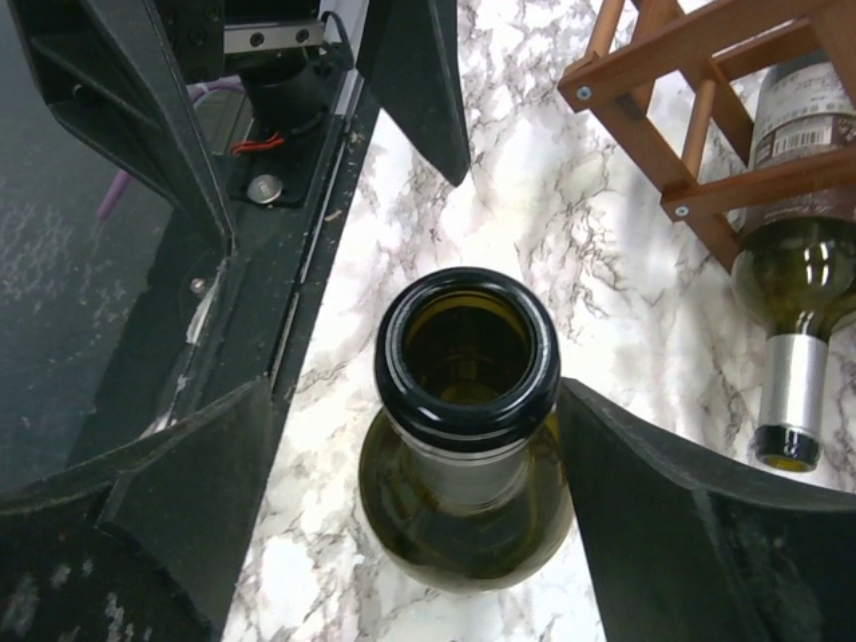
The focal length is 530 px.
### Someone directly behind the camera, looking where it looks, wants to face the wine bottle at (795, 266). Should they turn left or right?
right

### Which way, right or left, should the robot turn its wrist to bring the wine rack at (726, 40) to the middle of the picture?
right

